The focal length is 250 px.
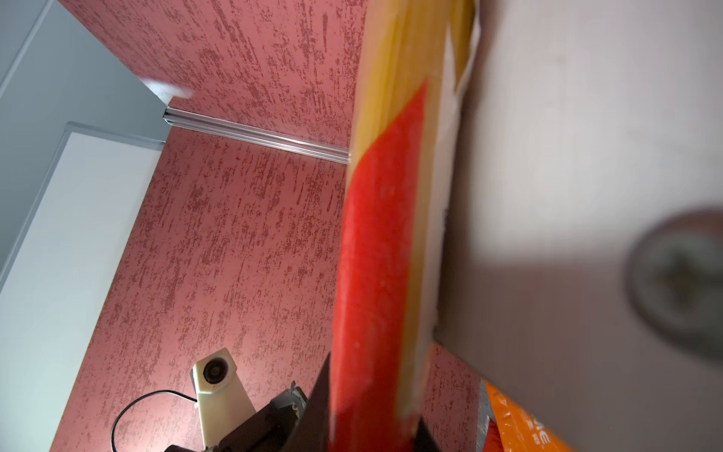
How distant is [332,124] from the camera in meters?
0.634

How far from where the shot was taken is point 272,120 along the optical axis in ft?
2.193

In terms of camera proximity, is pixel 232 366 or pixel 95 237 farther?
pixel 95 237

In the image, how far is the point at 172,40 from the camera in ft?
1.535

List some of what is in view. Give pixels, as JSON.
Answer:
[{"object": "outer red spaghetti pack", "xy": [375, 234]}, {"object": "shelf", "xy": [567, 156]}]

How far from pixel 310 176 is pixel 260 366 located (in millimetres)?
482

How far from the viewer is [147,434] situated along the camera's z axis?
0.582 m

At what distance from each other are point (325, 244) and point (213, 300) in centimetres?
31.4

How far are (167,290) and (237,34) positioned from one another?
23.02 inches

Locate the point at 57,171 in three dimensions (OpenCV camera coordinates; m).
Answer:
(-0.825, -0.124, 0.698)

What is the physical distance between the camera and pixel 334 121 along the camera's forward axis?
2.027ft

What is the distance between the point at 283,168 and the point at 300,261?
10.14 inches

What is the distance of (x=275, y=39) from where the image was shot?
421 millimetres

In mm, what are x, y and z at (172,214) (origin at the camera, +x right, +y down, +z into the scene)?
(-501, -14, 689)

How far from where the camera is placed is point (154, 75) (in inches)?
22.87

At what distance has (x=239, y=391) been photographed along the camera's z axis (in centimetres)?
26.7

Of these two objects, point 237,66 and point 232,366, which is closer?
point 232,366

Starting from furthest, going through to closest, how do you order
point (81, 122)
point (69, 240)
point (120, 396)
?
1. point (81, 122)
2. point (69, 240)
3. point (120, 396)
